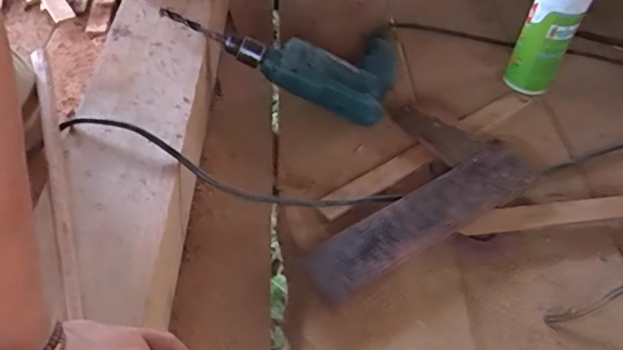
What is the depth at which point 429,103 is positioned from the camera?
73.4 centimetres

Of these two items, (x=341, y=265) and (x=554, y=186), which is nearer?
(x=341, y=265)

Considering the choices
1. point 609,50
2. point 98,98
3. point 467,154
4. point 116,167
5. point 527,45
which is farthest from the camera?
point 609,50

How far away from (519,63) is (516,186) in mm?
233

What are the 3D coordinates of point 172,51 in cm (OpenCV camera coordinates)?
(-16.6, -14.8, 63.9)

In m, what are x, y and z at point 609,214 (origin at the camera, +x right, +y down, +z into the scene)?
(0.347, 0.046, 0.619)

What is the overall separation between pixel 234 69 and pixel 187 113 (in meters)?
0.20

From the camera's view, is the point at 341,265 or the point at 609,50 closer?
the point at 341,265

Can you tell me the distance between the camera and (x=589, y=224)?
0.61 m

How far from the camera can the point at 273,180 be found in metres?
0.65

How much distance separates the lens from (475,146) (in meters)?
0.66

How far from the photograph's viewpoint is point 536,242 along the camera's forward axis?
592mm

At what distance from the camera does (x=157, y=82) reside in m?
0.61

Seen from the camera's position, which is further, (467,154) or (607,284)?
(467,154)

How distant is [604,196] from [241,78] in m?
0.49

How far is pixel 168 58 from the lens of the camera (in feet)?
2.07

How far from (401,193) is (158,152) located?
0.900 ft

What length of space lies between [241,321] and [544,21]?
0.55 m

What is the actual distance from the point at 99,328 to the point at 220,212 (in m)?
0.23

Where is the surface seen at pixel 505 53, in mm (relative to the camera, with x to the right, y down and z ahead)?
(310, -195, 852)

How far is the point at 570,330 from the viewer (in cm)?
52.3

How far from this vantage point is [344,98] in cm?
68.9

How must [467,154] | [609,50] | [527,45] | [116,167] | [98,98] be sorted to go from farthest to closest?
[609,50] → [527,45] → [467,154] → [98,98] → [116,167]
